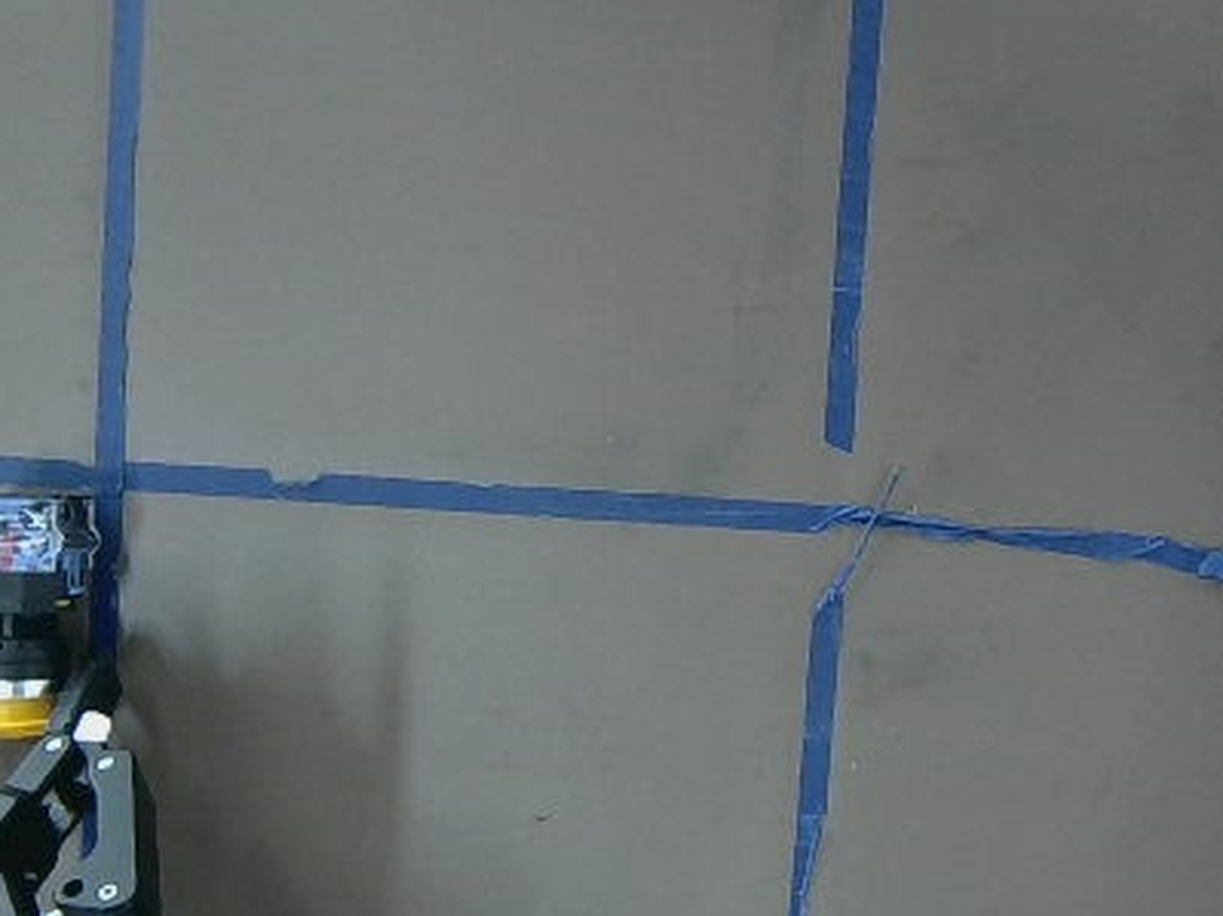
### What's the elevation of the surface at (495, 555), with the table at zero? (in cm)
0.0 centimeters

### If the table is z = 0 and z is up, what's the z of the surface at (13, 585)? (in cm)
3.1 centimeters

